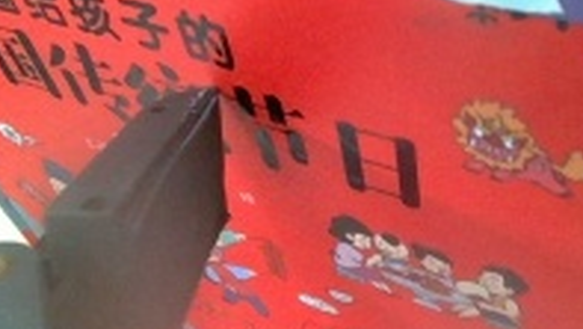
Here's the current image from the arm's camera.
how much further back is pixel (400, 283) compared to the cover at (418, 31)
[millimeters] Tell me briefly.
Roughly 28 mm farther from the camera.
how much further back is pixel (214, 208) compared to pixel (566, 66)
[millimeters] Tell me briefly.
Roughly 27 mm farther from the camera.
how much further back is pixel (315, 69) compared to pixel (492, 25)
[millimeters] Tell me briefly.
Roughly 27 mm farther from the camera.
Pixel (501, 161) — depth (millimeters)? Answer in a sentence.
The depth is 92 mm.
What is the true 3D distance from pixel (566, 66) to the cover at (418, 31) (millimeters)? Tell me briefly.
About 20 mm, straight-line.
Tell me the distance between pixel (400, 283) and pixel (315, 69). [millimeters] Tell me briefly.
Around 40 mm, point to point.
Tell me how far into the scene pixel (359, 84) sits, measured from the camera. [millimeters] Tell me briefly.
100 mm, roughly.
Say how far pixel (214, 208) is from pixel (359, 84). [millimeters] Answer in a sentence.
My estimate is 29 mm.
